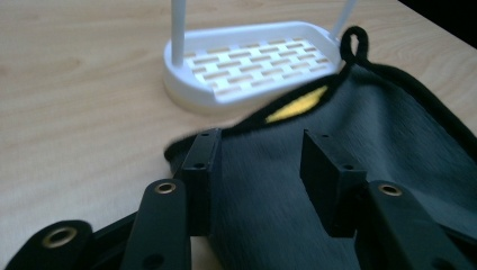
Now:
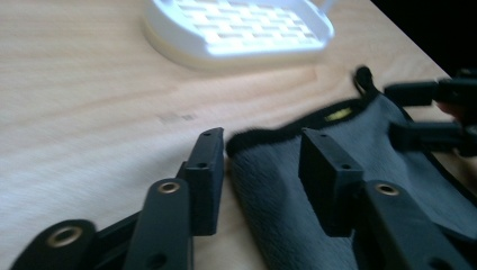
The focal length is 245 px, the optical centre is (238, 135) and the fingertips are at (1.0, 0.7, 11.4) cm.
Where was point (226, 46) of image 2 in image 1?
[235, 91]
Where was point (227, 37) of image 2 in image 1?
[237, 81]
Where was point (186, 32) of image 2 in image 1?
[195, 88]
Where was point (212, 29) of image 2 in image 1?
[222, 77]
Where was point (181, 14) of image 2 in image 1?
[192, 72]
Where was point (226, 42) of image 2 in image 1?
[236, 86]
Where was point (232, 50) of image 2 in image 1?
[240, 93]
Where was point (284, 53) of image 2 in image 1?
[294, 85]
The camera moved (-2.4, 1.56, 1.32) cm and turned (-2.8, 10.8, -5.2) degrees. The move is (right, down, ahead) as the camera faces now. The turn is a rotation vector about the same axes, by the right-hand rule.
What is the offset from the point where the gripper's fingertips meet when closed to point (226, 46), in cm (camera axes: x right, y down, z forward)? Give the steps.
In image 1: (235, 91)
Lens distortion: small
Without the rotation = (235, 91) rotated by (2.8, -10.8, 5.2) degrees = (193, 75)
Disparity in x = 193 - 226 = -33 px
Pixels from centre = 193 - 238 = -45 px
Depth = (focal length · move right - pixels from centre · move ahead) / disparity = (245 · (-2.4) - (-45) · 1.32) / (-33) = (-588 - (-59.4)) / (-33) = -528.6 / (-33) = 16.0 cm
Right of the camera = (x - centre x) · depth / focal length = (226 - 238) · 16.0 / 245 = -0.8 cm
Down from the camera = (y - centre y) · depth / focal length = (46 - 135) · 16.0 / 245 = -5.8 cm
From the fingertips = (right, down, depth) - fingertips = (-0.8, -5.8, 16.0) - (1.0, 0.7, 11.4) = (-1.8, -6.5, 4.6) cm
Between the fingers? no
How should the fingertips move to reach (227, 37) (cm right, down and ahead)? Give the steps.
In image 1: (237, 81)
Lens distortion: small
Without the rotation = (237, 81) rotated by (2.8, -10.8, 5.2) degrees = (196, 65)
Disparity in x = 196 - 227 = -31 px
Pixels from centre = 196 - 238 = -42 px
Depth = (focal length · move right - pixels from centre · move ahead) / disparity = (245 · (-2.4) - (-42) · 1.32) / (-31) = (-588 - (-55.44)) / (-31) = -532.56 / (-31) = 17.2 cm
Right of the camera = (x - centre x) · depth / focal length = (227 - 238) · 17.2 / 245 = -0.8 cm
Down from the camera = (y - centre y) · depth / focal length = (37 - 135) · 17.2 / 245 = -6.9 cm
From the fingertips = (right, down, depth) - fingertips = (-0.8, -6.9, 17.2) - (1.0, 0.7, 11.4) = (-1.8, -7.6, 5.8) cm
Between the fingers? no
